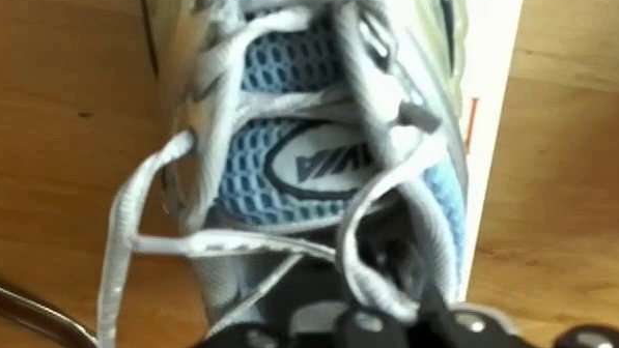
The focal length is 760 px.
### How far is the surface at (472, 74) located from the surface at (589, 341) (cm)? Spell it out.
Fifteen centimetres.

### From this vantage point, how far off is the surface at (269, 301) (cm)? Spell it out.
Eighteen centimetres.

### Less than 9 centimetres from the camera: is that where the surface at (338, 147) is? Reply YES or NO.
NO.

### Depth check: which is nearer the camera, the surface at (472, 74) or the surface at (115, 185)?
The surface at (472, 74).

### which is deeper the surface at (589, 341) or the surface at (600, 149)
The surface at (600, 149).

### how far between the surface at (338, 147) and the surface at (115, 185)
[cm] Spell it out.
Nineteen centimetres.

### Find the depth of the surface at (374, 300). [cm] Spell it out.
Fourteen centimetres.

